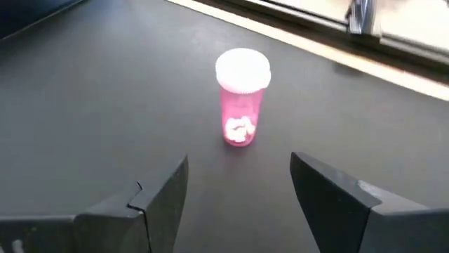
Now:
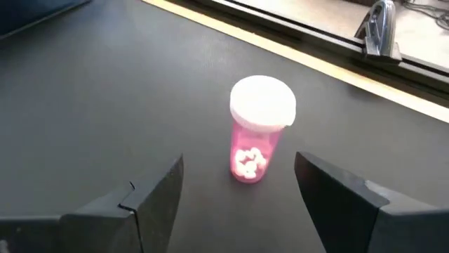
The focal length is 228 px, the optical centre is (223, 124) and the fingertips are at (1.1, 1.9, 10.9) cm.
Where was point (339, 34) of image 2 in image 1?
[325, 15]
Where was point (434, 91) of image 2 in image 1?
[414, 65]
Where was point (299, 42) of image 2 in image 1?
[290, 24]
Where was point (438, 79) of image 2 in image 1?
[415, 54]
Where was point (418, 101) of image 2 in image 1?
[399, 75]
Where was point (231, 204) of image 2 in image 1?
[226, 169]
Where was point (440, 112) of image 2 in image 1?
[419, 85]
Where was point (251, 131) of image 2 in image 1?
[235, 94]
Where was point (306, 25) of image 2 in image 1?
[295, 8]
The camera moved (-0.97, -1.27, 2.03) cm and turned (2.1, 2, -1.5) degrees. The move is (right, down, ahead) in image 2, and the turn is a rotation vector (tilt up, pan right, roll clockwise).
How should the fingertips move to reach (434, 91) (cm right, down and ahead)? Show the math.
Match in image 1: (414, 65)
Lens distortion: small
Without the rotation = (414, 65) rotated by (-2.1, -2, 1.5) degrees = (401, 80)
Parallax in x = 401 - 434 = -33 px
Pixels from centre = 401 - 223 = 178 px
Depth = (focal length * move right - pixels from centre * move ahead) / parallax = (228 * (-0.97) - 178 * 2.03) / (-33) = (-221.16 - 361.34) / (-33) = -582.5 / (-33) = 17.7 cm
Right of the camera ≈ 16.6 cm
Down from the camera ≈ -2.6 cm
Offset = (right, down, depth) - fingertips = (16.6, -2.6, 17.7) - (1.1, 1.9, 10.9) = (15.5, -4.5, 6.8) cm
If I closed now, would that point be between the fingertips? no
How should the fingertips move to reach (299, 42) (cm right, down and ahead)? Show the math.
Match in image 1: (290, 24)
Lens distortion: small
Without the rotation = (290, 24) rotated by (-2.1, -2, 1.5) degrees = (283, 36)
Parallax in x = 283 - 299 = -16 px
Pixels from centre = 283 - 223 = 60 px
Depth = (focal length * move right - pixels from centre * move ahead) / parallax = (228 * (-0.97) - 60 * 2.03) / (-16) = (-221.16 - 121.8) / (-16) = -342.96 / (-16) = 21.4 cm
Right of the camera = (x - centre x) * depth / focal length = (299 - 223) * 21.4 / 228 = 7.1 cm
Down from the camera = (y - centre y) * depth / focal length = (42 - 124) * 21.4 / 228 = -7.7 cm
Offset = (right, down, depth) - fingertips = (7.1, -7.7, 21.4) - (1.1, 1.9, 10.9) = (6.0, -9.6, 10.5) cm
If I closed now, would that point be between the fingertips? no
